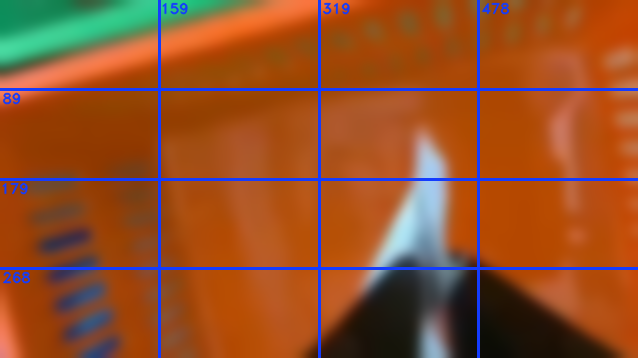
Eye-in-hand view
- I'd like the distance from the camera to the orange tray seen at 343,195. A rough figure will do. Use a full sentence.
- From the viewpoint of this photo, the orange tray seen at 343,195 is 0.15 m away.
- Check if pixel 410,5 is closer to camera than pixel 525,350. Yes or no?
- no
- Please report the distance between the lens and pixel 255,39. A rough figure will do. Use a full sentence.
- The estimated depth of pixel 255,39 from the camera is 0.10 m.
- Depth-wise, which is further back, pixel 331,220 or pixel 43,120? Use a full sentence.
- For pixel 331,220 versus pixel 43,120, the deeper object is pixel 331,220.
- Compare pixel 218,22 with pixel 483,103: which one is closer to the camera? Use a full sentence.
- In the comparison between pixel 218,22 and pixel 483,103, the closer to the camera is pixel 218,22.
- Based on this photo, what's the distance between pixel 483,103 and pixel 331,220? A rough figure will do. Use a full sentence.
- The distance of pixel 483,103 from pixel 331,220 is about 0.05 m.
